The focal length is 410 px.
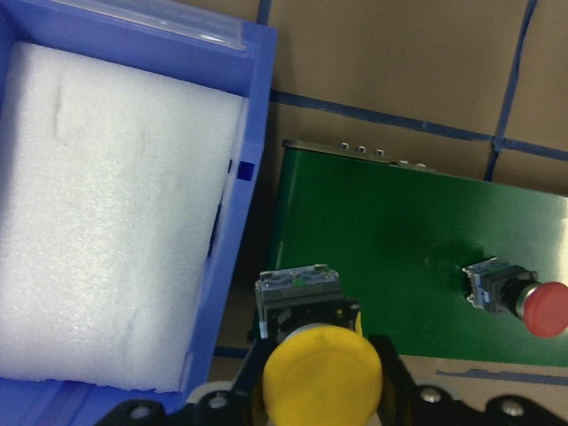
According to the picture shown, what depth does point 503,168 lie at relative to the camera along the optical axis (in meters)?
0.406

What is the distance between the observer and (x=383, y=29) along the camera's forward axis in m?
0.369

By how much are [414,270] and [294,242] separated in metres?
0.100

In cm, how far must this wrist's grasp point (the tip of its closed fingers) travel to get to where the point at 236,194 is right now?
10.4

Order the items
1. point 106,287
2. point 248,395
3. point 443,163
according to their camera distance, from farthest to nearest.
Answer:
point 443,163, point 106,287, point 248,395

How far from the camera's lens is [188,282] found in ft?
1.097

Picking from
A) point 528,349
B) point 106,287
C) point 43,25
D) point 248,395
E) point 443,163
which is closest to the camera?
point 248,395

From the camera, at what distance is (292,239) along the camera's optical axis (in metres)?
0.307

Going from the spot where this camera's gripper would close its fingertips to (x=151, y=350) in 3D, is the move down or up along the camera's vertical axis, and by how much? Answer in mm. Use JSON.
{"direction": "down", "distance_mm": 54}

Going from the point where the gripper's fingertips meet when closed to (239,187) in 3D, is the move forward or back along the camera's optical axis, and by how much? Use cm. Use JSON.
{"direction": "forward", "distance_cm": 6.7}

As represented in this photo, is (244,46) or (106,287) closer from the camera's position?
(244,46)

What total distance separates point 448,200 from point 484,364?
21.7cm

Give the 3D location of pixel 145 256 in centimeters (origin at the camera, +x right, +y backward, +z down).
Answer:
(-11.1, -32.7, 3.3)

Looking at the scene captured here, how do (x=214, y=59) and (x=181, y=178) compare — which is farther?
(x=181, y=178)

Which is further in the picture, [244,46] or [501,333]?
[501,333]

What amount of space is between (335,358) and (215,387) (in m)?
0.037

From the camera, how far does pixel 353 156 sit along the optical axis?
305 mm

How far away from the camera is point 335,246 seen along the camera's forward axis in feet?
1.025

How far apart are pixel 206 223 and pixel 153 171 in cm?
5.7

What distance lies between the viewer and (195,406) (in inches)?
4.36

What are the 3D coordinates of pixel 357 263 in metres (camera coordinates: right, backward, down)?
(0.054, -0.317, 0.037)

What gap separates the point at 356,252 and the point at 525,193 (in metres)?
0.149

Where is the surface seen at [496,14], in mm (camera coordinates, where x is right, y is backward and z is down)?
(197, -384, -188)

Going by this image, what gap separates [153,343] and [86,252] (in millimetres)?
91

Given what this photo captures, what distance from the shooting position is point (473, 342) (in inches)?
13.41

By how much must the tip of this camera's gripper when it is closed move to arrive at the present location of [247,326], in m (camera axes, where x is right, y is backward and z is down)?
(-0.049, -0.223, 0.046)

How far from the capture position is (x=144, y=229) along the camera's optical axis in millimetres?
324
